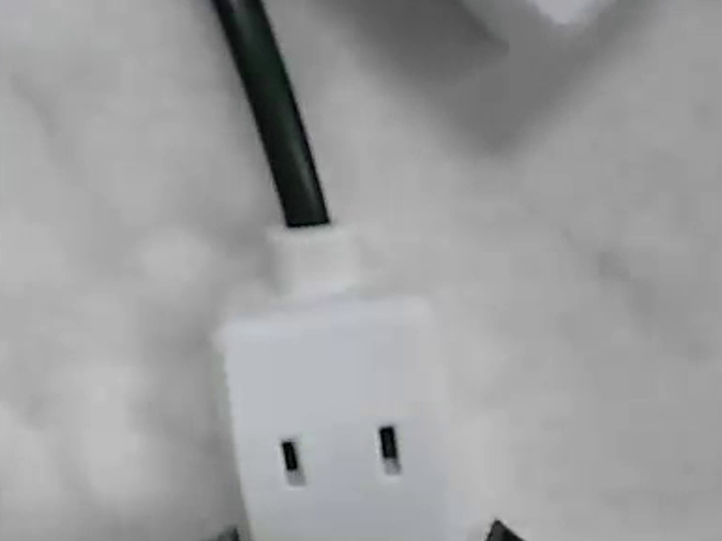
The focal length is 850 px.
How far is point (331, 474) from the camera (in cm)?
11.0
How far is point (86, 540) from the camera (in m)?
0.12
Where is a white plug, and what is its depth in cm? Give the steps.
Pixel: (334, 381)
Opposite edges: (233, 450), (447, 418)
Size in the image = sqrt((447 - 233)^2 + (450 - 418)^2) = 216 px
Real size: about 2.8 cm
Depth = focal length * real size / size in the image = 850 * 2.8 / 216 = 11.0 cm
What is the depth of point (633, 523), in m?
0.12
